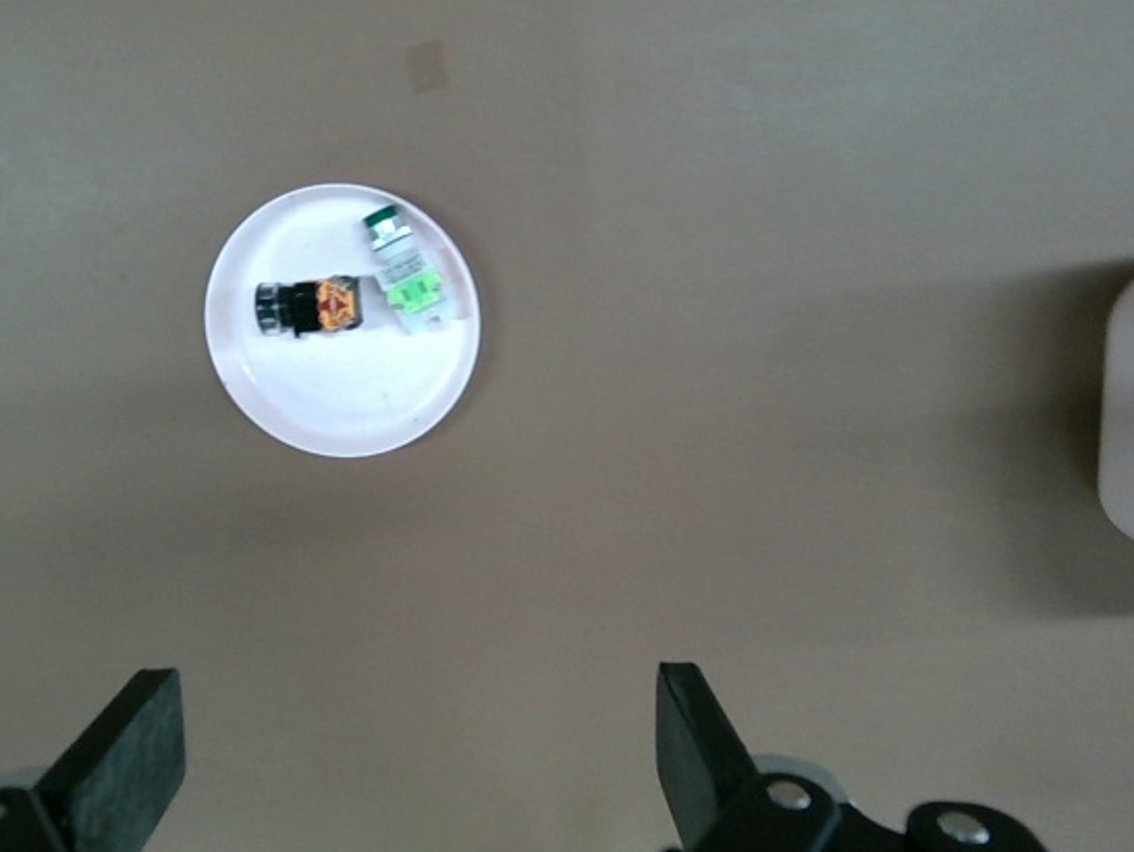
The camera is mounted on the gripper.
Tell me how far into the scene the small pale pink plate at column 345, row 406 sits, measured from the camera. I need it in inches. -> The camera is 22.4 in from the small pale pink plate at column 345, row 406.
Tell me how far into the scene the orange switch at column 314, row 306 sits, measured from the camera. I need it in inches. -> The camera is 20.7 in from the orange switch at column 314, row 306.
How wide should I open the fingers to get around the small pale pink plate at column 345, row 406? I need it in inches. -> That'd be about 7.4 in.
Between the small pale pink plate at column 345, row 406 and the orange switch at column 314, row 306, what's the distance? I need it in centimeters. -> Best guess: 8.0 cm.
